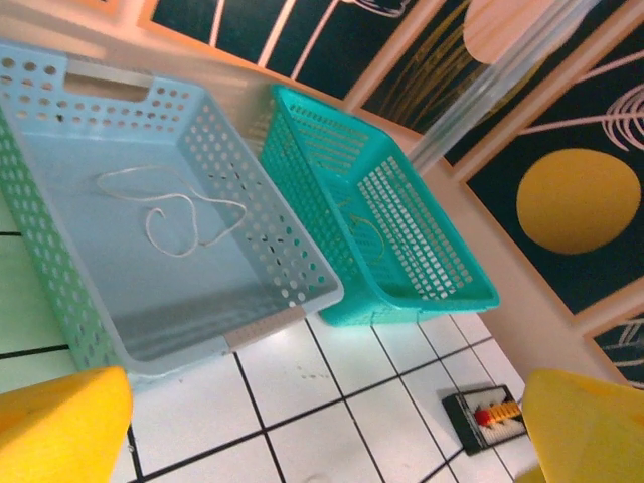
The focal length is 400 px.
Quick check: how far is the point at (312, 437) from the blue basket seen at (201, 262)?
=> about 19.3 cm
Quick check: how far is the point at (170, 318) from the point at (443, 453)?
=> about 32.3 cm
Quick check: how far is the point at (139, 86) from the point at (315, 275)?
=> about 26.0 cm
Quick check: how far is the point at (477, 74) from the point at (181, 51)?
=> about 53.4 cm
Work out how far the blue basket seen at (201, 262) is from the camera's viewpoint.
=> about 39.4 cm
What's the camera depth reading for the point at (477, 74)?
=> about 72.8 cm
which is deeper the point at (181, 51) or the point at (315, 275)
=> the point at (181, 51)
